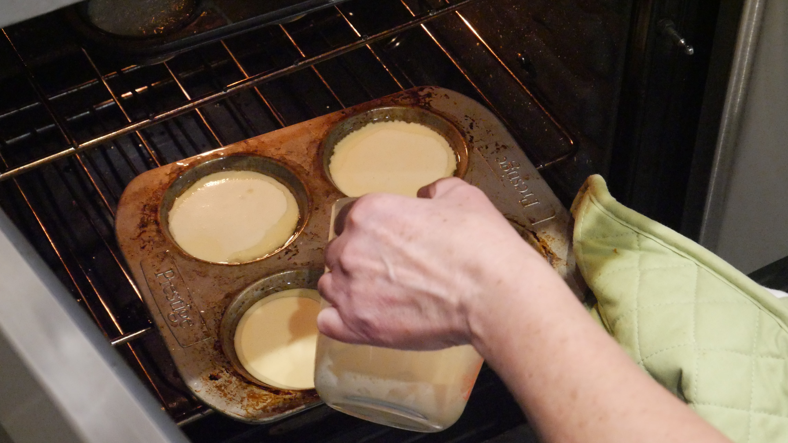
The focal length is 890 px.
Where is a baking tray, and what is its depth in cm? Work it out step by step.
Pixel: (311, 238)
Opposite edges: (144, 300), (522, 153)
Size in pixels = √((522 - 144)² + (300 - 153)²) = 406 px
Actual size ≈ 24.0 cm
Depth = focal length · actual size / size in pixels = 890 · 24.0 / 406 = 52.6 cm
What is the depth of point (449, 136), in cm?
57.0
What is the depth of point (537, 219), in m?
0.521
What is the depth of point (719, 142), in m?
0.470
